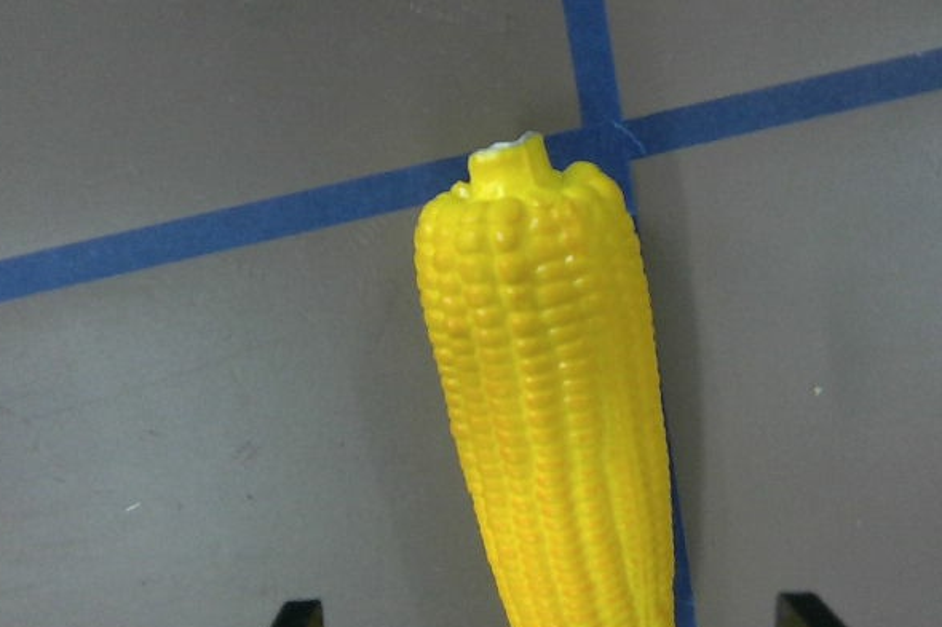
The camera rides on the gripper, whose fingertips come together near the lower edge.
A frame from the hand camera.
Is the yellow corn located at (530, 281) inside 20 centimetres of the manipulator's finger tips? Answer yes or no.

Yes

